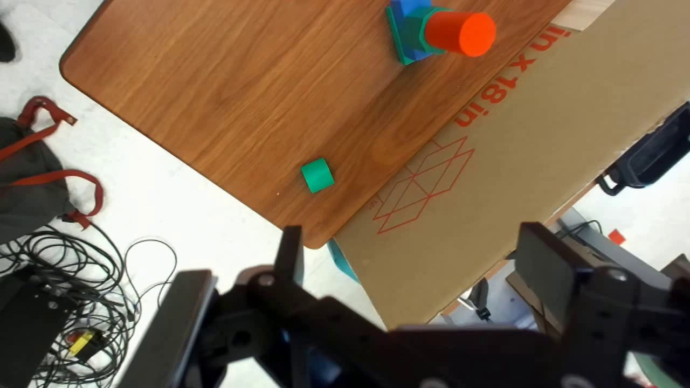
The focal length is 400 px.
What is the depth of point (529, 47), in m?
0.465
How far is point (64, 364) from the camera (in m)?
1.320
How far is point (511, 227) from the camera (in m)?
0.376
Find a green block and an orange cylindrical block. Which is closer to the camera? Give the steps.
Green block: at (315, 170), depth ≈ 44.9 cm
Orange cylindrical block: at (459, 31), depth ≈ 29.4 cm
Comparison: 29.4 < 44.9
Closer: orange cylindrical block
